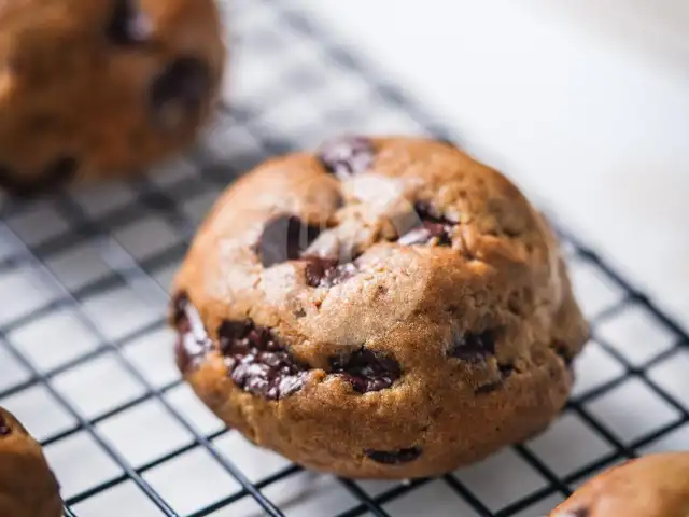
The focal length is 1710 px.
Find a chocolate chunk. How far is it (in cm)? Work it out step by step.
Pixel: (259, 361)
Edge pixels: (220, 327), (296, 390)
Apparent span = √((296 - 220)² + (390 - 327)²) = 99 px
Real span ≈ 1.6 cm
Distance = focal length × real span / apparent span = 1710 × 1.6 / 99 = 27.6 cm
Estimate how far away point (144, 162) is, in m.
0.35
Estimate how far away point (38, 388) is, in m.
0.30
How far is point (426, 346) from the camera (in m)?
0.27
